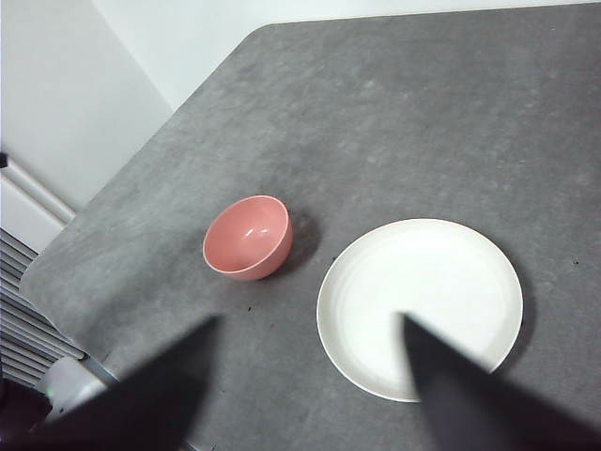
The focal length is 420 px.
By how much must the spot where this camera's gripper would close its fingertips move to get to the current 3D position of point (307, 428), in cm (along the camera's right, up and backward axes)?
(-0.1, -17.0, -29.1)

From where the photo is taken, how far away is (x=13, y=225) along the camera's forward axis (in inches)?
44.30

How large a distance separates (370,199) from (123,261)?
0.41 metres

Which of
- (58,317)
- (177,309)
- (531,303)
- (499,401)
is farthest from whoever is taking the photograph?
(58,317)

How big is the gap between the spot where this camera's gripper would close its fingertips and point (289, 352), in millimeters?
366

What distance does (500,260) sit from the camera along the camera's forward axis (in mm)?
422

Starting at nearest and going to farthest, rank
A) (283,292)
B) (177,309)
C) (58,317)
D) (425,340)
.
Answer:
1. (425,340)
2. (283,292)
3. (177,309)
4. (58,317)

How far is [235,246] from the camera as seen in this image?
57.7cm

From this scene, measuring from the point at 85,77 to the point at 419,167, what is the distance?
994 mm

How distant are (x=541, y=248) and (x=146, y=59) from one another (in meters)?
1.19

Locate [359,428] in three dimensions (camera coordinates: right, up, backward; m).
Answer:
(0.048, -0.191, -0.396)

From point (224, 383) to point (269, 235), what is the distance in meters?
0.20

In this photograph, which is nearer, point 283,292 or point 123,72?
point 283,292

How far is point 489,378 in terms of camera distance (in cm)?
8.3

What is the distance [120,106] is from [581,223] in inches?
46.91

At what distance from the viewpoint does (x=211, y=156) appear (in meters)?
0.77

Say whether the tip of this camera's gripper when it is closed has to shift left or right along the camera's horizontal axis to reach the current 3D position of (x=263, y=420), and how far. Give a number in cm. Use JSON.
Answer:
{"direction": "left", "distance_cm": 4.7}

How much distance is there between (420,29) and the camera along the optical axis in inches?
29.86

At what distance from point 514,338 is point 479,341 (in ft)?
0.12

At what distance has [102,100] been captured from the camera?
118.6 cm

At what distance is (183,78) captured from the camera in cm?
124.9

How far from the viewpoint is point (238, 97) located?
0.86 meters

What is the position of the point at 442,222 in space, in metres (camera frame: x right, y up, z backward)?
(0.150, 0.002, -0.471)

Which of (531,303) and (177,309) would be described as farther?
(177,309)

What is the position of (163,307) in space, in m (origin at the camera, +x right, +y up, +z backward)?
(-0.199, -0.116, -0.588)

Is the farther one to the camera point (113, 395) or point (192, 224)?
point (192, 224)

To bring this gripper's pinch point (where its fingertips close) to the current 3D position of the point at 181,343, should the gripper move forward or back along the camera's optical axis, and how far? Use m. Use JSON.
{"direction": "back", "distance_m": 0.021}
